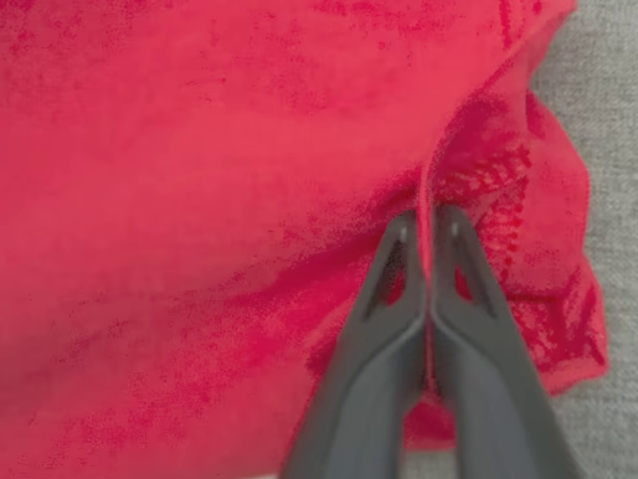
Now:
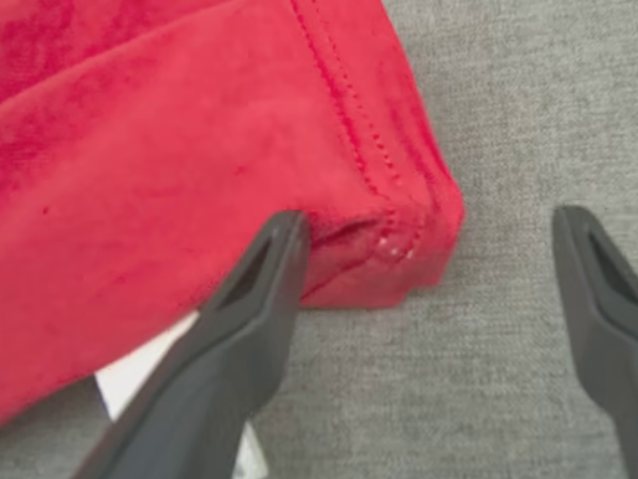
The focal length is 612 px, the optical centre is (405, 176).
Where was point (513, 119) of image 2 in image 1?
out of view
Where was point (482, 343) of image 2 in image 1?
out of view
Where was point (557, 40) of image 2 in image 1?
out of view
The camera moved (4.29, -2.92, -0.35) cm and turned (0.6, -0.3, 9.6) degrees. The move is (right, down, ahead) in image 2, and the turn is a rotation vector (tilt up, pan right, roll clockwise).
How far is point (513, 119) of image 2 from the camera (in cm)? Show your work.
Match in image 1: out of view, so can't triangulate
Depth by eye ~ 14.3 cm
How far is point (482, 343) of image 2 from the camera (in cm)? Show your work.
Match in image 1: out of view, so can't triangulate
Depth by eye ~ 12.3 cm
